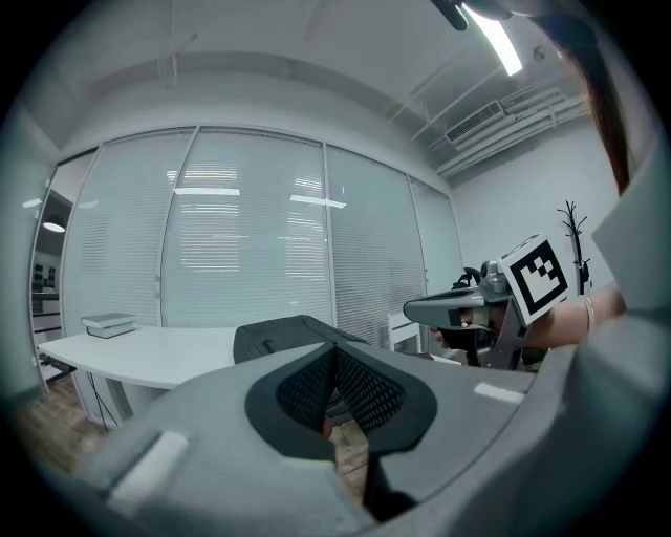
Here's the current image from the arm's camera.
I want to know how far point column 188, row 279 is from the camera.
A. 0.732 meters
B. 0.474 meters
A
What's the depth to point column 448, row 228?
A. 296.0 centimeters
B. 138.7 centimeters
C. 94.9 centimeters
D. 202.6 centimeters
D
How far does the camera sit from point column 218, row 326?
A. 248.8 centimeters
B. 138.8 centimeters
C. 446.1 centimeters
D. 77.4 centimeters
D
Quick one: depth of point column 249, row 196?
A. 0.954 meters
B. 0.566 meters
A
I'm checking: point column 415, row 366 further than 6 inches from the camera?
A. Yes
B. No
B
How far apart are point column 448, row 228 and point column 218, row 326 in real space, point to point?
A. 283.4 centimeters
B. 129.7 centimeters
A
